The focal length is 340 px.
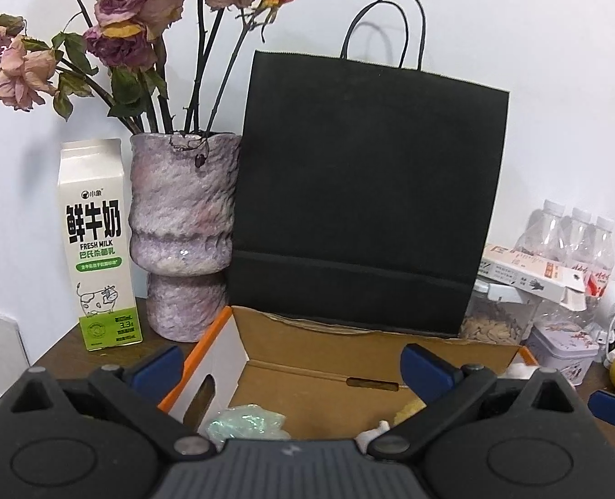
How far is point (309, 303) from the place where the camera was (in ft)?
1.151

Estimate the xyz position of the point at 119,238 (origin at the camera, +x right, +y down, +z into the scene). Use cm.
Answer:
(-19.6, -1.3, 31.8)

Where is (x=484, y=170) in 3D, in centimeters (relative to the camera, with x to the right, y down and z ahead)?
(17.1, -7.7, 29.0)

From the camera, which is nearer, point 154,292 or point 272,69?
point 272,69

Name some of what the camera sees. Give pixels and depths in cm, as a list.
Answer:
- pale green crumpled packet (247, 422): 21.4 cm
- milk carton (97, 242): 30.4 cm
- open cardboard box (322, 365): 35.2 cm
- black paper bag (368, 197): 31.7 cm

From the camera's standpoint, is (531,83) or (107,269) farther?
(531,83)

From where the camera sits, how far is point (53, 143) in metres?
0.428

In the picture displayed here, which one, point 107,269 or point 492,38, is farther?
point 492,38

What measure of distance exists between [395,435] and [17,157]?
696 mm

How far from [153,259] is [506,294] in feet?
1.271

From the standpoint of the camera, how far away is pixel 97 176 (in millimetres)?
289

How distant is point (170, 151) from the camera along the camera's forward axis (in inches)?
11.79

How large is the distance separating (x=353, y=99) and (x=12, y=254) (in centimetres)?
69.1

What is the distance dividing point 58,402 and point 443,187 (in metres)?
0.324

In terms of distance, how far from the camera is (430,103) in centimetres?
28.3

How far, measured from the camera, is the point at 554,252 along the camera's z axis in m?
0.403

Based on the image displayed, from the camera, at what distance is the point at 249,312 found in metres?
0.341

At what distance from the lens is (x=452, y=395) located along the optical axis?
0.079 m
